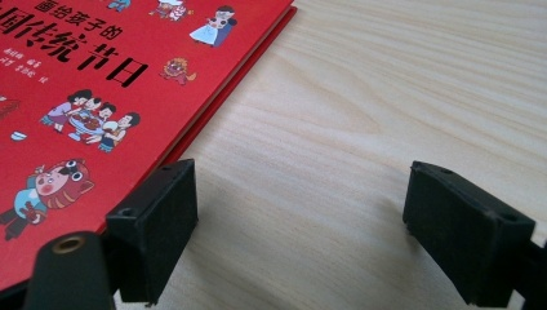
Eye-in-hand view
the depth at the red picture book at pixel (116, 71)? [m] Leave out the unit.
0.123
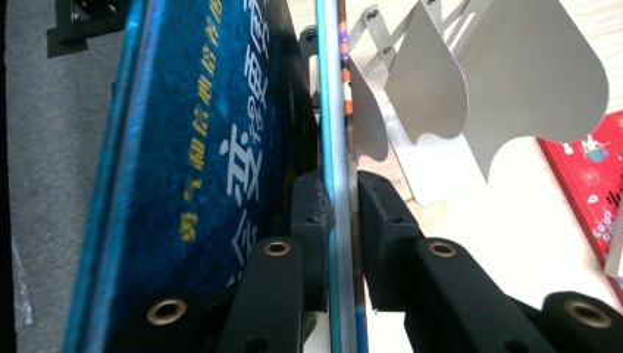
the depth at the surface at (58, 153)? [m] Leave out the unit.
1.052
